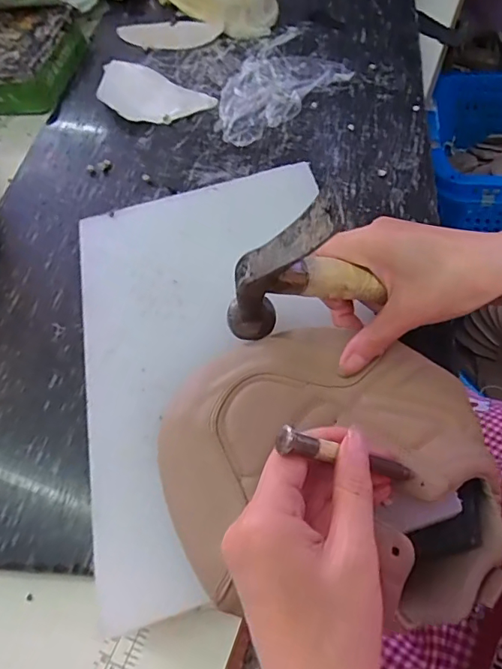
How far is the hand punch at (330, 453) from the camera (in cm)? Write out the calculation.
Opposite edges: (276, 437), (407, 481)
True size ≈ 6.9 cm
Apparent size = √((407 − 276)² + (481 − 437)²) = 138 px
Focal length ≈ 490 px
Depth = focal length × true size ÷ apparent size = 490 × 6.9 ÷ 138 = 24.5 cm
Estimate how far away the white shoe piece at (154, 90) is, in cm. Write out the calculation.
Opposite edges: (108, 63), (208, 109)
True size ≈ 11.7 cm
Apparent size = √((208 − 108)² + (109 − 63)²) = 110 px
Depth = focal length × true size ÷ apparent size = 490 × 11.7 ÷ 110 = 52.1 cm
